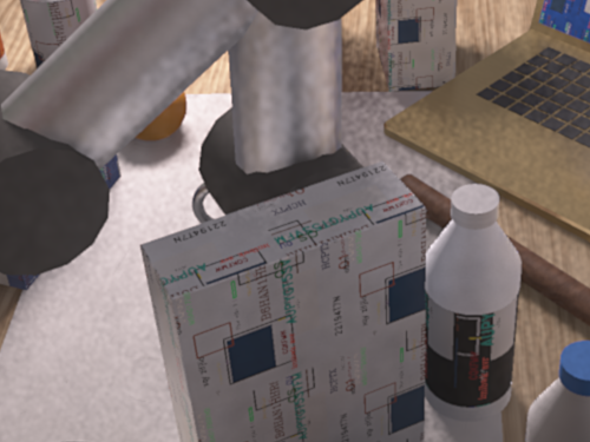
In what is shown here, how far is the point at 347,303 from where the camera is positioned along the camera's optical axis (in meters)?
0.710

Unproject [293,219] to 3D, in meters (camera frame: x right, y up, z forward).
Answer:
(-0.001, 0.001, 0.692)

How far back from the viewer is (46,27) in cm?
116.2

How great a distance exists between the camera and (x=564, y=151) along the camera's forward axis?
1054 millimetres

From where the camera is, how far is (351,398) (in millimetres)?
765

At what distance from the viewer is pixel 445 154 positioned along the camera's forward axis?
1062mm

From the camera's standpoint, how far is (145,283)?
97.4cm

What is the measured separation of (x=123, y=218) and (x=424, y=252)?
40.2cm

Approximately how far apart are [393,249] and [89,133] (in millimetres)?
201

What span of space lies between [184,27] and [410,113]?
450 mm

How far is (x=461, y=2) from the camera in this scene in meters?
1.296

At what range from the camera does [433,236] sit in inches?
39.21

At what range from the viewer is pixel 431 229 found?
1.003 meters

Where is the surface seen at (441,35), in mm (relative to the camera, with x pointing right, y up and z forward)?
(140, 176, 1132)

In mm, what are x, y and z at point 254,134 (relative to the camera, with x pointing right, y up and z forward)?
(-27, 56, 772)
